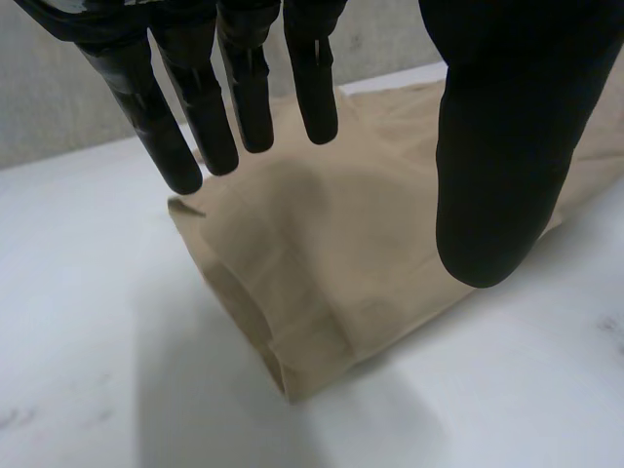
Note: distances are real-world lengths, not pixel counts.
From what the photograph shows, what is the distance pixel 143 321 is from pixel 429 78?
2.271ft

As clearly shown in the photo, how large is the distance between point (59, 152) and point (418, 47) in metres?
0.71

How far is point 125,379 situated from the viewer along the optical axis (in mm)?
186

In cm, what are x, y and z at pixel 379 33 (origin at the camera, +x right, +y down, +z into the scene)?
(13.2, -40.4, 75.4)

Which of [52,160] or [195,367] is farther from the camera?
[52,160]

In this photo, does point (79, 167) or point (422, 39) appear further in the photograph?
point (422, 39)

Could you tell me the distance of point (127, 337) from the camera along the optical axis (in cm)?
21.1

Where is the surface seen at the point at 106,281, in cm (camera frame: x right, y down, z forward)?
(-14.1, 3.0, 26.1)

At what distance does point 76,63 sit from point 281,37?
1.109ft

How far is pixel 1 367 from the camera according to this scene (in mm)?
206

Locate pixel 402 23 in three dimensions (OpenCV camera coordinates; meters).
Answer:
(0.179, -0.429, 0.763)

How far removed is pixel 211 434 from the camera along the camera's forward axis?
0.15m

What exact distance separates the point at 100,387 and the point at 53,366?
3.9 centimetres

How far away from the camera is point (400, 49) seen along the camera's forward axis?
30.90 inches

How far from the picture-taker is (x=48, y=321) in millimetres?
235

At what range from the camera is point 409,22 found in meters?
0.77

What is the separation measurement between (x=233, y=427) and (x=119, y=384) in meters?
0.07

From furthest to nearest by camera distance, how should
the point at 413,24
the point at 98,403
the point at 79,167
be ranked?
the point at 413,24, the point at 79,167, the point at 98,403

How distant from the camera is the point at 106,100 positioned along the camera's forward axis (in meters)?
0.63

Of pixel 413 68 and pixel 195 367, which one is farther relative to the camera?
pixel 413 68

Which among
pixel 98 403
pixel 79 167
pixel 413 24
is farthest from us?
pixel 413 24

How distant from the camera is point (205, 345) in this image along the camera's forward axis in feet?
0.65

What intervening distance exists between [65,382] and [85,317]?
52 millimetres
